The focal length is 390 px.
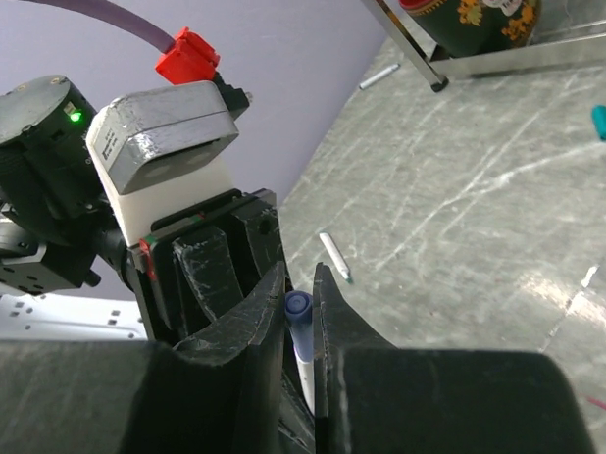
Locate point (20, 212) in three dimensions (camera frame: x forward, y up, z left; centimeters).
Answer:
(20.0, 0.8, 14.5)

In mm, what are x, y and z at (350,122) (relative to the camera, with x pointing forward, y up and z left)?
(655, 179, -81)

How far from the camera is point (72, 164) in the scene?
191 millimetres

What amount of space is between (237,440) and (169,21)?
2.148ft

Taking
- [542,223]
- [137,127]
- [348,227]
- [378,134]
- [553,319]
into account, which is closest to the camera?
[137,127]

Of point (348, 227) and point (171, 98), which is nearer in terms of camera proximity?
point (171, 98)

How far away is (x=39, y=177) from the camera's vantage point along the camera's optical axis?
187 millimetres

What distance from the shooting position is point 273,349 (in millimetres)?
101

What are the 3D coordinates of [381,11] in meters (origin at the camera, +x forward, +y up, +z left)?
(0.433, 0.245, -0.090)

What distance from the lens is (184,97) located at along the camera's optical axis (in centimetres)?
13.7

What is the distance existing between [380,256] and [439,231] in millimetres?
79

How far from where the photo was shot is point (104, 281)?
2.159ft

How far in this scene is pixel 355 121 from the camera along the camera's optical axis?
0.642 metres

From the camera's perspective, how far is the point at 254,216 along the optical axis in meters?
0.178

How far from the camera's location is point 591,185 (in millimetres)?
299

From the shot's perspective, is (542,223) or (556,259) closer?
(556,259)

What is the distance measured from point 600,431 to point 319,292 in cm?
23.8

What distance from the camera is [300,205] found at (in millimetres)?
658

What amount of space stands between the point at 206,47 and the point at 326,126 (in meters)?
0.590

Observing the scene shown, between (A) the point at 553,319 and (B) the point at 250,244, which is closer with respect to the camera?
(B) the point at 250,244

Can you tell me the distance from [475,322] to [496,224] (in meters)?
0.094

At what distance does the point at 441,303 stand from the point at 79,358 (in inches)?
14.23

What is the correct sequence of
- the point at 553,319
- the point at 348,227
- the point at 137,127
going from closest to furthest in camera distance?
the point at 137,127
the point at 553,319
the point at 348,227
